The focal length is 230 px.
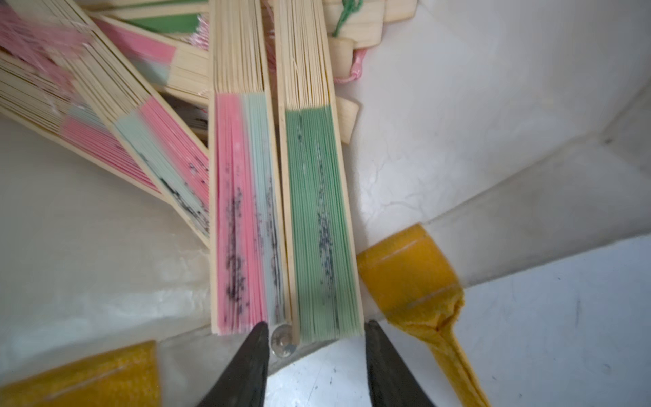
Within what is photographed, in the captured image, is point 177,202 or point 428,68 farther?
point 428,68

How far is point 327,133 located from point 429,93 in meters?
0.07

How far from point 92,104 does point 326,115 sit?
0.400 feet

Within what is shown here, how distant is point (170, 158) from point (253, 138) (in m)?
0.04

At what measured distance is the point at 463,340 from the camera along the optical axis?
131mm

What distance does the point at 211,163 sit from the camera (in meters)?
0.11

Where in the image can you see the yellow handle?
(408, 278)

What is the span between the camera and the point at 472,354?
12.9 centimetres

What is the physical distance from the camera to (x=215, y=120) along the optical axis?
0.11 m

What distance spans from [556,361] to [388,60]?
19.0 cm

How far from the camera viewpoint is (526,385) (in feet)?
0.41

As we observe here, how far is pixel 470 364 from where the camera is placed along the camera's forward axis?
0.13 metres

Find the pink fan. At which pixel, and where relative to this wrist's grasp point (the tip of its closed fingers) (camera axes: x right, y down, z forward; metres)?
(243, 211), offset (-0.035, -0.047, 0.011)

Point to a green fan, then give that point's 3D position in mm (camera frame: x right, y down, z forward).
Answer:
(322, 226), at (2, 10, 110)

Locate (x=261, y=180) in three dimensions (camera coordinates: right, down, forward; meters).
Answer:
(-0.027, -0.010, 0.110)

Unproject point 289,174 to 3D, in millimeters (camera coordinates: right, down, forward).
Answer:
(-14, -13, 112)

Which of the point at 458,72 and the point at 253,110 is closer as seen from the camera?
the point at 253,110

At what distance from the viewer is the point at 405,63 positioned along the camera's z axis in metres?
0.14

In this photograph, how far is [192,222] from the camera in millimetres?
110
